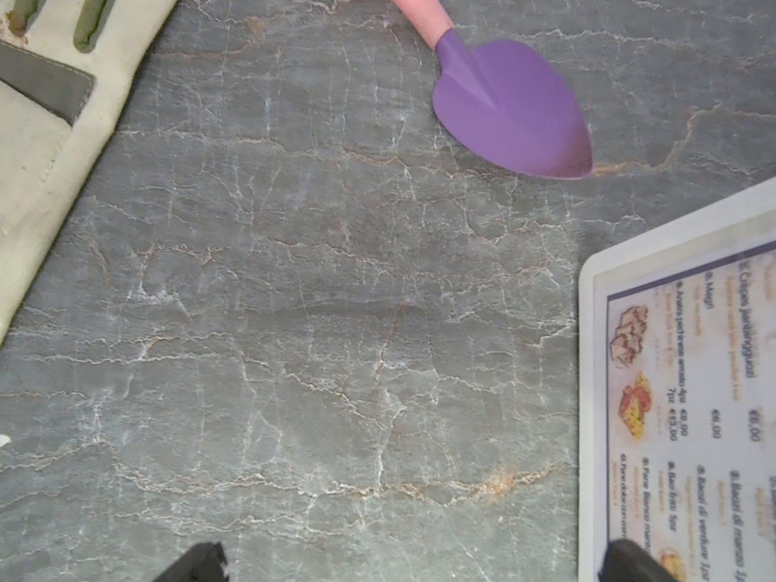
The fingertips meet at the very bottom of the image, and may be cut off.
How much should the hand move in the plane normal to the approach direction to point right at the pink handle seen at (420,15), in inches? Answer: right by 0.4 in; up by 5.4 in
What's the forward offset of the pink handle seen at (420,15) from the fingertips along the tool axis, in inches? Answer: 8.8 in
